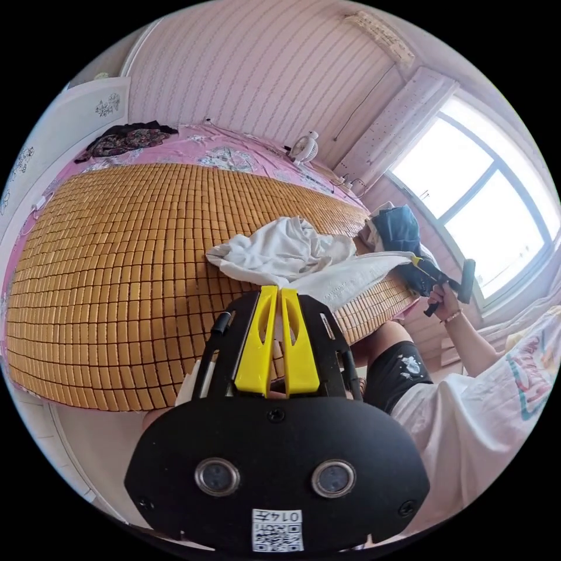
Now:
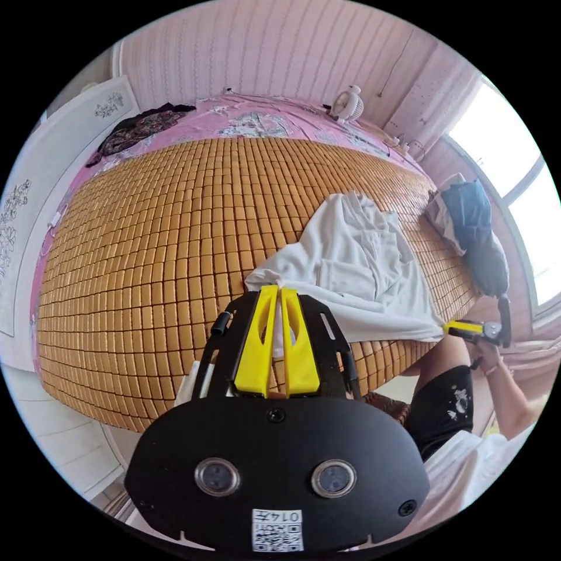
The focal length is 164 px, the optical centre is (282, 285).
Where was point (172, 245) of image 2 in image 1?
[160, 240]
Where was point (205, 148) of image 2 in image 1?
[187, 172]
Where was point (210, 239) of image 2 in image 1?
[192, 240]
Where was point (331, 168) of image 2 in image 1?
[283, 200]
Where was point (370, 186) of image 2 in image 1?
[313, 215]
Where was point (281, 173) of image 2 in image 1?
[246, 201]
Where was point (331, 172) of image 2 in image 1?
[283, 203]
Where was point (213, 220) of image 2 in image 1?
[194, 226]
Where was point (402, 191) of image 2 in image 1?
[340, 220]
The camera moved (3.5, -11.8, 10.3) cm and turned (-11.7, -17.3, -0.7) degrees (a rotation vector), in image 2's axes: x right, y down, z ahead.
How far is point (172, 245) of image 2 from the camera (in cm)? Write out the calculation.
Same point in image 1: (160, 240)
Lens distortion: too large to triangulate
Depth by eye ≈ 31.5 cm
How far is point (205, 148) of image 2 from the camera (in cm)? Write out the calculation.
Same point in image 1: (187, 172)
Lens distortion: too large to triangulate
Depth by eye ≈ 44.6 cm
